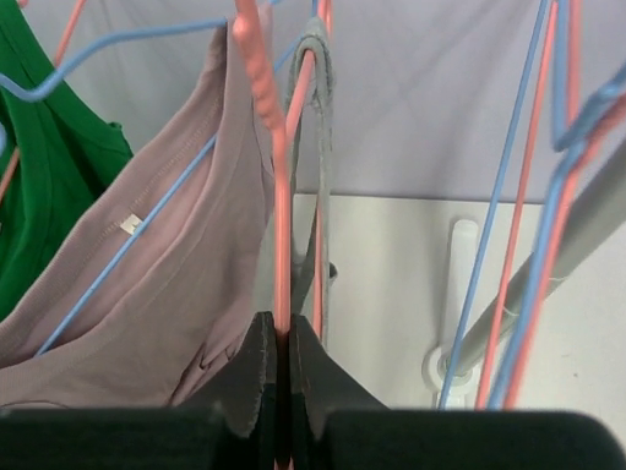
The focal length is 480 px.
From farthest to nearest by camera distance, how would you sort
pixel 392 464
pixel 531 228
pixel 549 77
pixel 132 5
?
1. pixel 531 228
2. pixel 549 77
3. pixel 132 5
4. pixel 392 464

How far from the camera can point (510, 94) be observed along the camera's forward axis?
1.514 ft

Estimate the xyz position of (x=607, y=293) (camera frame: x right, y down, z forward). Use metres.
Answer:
(0.343, 0.068, 0.569)

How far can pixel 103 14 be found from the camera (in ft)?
1.322

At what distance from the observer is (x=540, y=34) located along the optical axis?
39.7 cm

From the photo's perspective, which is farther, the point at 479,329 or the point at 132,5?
the point at 132,5

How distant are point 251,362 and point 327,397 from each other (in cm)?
2.3

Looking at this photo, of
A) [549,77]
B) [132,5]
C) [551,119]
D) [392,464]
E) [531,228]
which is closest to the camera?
[392,464]

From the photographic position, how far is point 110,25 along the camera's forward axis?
1.355ft

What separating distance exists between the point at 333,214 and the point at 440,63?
0.249 m

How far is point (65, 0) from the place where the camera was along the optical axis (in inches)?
15.38

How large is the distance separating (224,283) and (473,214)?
358 millimetres

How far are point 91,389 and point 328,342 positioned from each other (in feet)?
1.003

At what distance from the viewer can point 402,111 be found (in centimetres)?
49.4

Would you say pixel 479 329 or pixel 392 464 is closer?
pixel 392 464

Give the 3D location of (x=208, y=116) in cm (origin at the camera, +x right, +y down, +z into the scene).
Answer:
(-6.5, -7.4, 30.1)

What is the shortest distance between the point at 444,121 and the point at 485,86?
0.058 meters

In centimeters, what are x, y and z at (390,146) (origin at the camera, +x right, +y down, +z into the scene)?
(8.5, -9.8, 54.6)

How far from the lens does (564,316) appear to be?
1.833ft

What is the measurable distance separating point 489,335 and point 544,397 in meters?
0.232

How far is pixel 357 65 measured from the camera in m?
0.442

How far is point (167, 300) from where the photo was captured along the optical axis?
33.5 cm

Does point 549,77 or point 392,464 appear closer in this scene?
point 392,464
